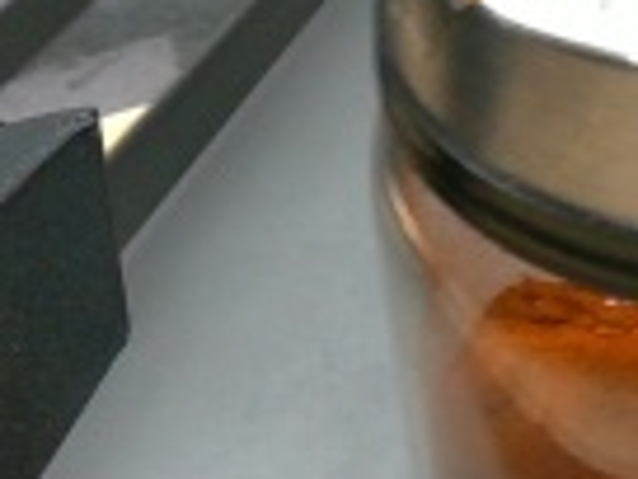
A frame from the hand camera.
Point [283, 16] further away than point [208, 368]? Yes.
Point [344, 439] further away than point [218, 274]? No.
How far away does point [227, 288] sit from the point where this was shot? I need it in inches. 11.8 in.
